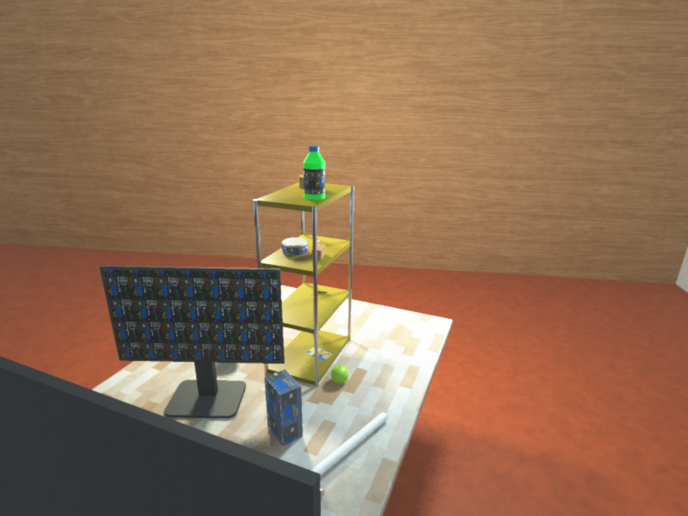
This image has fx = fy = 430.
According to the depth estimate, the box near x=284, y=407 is 114 centimeters from the camera.
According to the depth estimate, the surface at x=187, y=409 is 130 centimeters from the camera.
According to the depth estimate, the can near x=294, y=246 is 138 centimeters from the camera.
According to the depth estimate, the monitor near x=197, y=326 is 125 centimeters from the camera.
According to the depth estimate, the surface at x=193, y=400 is 134 centimeters from the camera.
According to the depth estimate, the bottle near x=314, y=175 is 125 centimeters from the camera.
